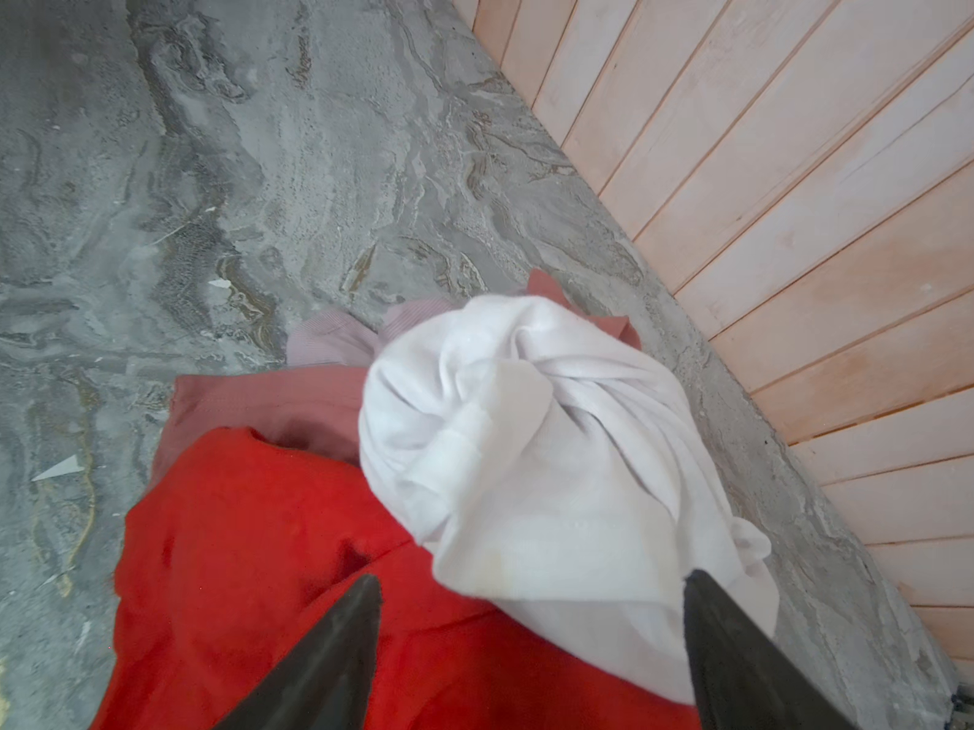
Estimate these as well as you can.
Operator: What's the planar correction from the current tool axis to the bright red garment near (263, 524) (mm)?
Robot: Left: 109 millimeters, down: 44 millimeters.
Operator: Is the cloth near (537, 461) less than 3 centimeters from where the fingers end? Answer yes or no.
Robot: No.
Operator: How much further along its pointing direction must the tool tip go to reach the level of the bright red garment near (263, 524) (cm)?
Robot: Approximately 6.1 centimeters.
